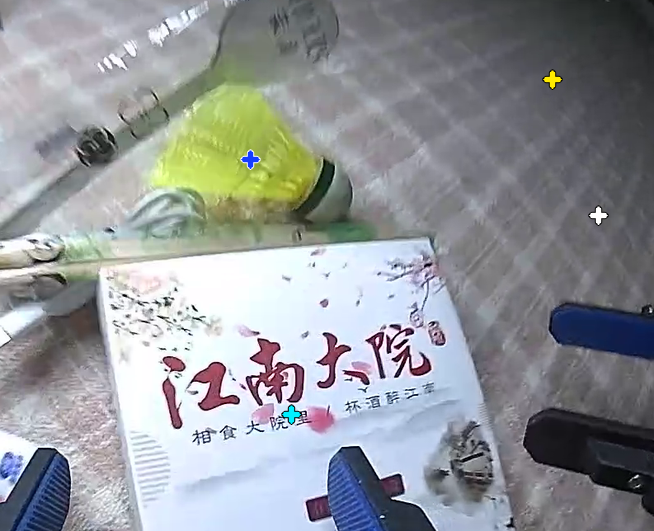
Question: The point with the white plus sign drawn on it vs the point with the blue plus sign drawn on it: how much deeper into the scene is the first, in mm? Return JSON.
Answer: {"answer_mm": 126}

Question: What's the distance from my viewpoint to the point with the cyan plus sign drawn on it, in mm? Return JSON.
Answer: {"answer_mm": 134}

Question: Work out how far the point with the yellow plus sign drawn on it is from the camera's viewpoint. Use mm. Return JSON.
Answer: {"answer_mm": 403}

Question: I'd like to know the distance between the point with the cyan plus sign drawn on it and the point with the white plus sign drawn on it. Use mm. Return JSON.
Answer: {"answer_mm": 283}

